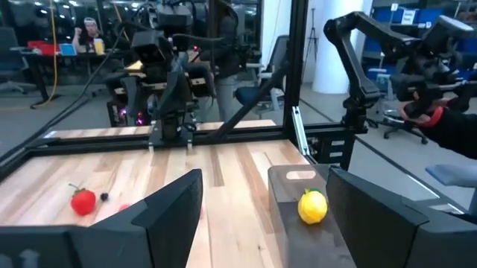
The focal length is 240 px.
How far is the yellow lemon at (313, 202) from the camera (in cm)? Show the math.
True size ≈ 5.8 cm
Edge pixels: (313, 190), (313, 223)
Apparent size = 223 - 190 = 33 px
Distance from the camera = focal length * true size / apparent size = 240 * 5.8 / 33 = 42.2 cm
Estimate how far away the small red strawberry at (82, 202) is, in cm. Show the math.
True size ≈ 4.9 cm
Edge pixels: (82, 188), (83, 215)
Apparent size = sqrt((83 - 82)^2 + (215 - 188)^2) = 27 px
Distance from the camera = focal length * true size / apparent size = 240 * 4.9 / 27 = 43.6 cm
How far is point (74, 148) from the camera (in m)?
0.660
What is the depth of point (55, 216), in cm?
44.0
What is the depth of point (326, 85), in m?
4.626
